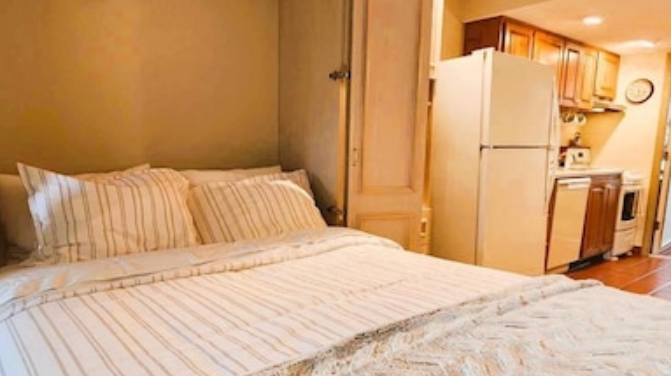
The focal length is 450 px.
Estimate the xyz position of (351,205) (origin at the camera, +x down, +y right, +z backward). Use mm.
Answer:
(97, 69, -2332)

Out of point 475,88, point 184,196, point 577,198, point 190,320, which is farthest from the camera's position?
point 577,198

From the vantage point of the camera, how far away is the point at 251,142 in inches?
101

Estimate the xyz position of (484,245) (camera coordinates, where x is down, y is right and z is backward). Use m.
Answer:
(0.38, 0.93, -2.96)

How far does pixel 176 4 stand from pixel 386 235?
5.17ft

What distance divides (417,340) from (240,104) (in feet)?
6.10

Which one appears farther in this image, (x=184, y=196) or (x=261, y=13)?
(x=261, y=13)

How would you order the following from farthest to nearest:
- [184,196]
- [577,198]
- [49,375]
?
1. [577,198]
2. [184,196]
3. [49,375]

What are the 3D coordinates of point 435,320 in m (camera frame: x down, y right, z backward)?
(0.32, 0.23, -1.07)

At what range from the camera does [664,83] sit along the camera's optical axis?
4.76 m

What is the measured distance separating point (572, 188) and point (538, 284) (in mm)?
2838

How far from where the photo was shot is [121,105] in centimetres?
206

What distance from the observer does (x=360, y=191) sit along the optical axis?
235 cm

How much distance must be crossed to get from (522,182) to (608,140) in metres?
2.54

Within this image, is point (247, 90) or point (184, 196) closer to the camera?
point (184, 196)

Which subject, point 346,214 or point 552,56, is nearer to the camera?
point 346,214

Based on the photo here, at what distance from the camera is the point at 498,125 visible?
9.85 feet

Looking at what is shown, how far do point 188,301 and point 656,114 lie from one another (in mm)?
5121

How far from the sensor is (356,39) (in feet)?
7.39

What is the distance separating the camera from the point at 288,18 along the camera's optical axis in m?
2.59

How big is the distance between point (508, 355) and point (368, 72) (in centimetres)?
167

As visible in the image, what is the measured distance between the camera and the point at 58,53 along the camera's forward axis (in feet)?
6.13

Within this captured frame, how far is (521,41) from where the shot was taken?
3744 millimetres
